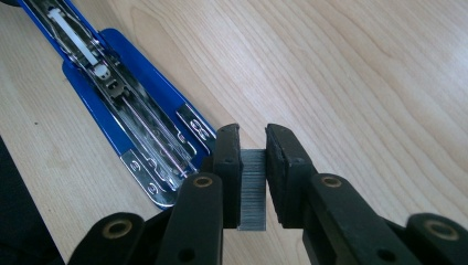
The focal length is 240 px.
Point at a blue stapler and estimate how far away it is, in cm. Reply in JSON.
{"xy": [160, 135], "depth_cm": 14.5}
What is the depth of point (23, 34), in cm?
18.3
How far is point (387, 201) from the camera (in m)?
0.149
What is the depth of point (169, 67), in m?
0.173
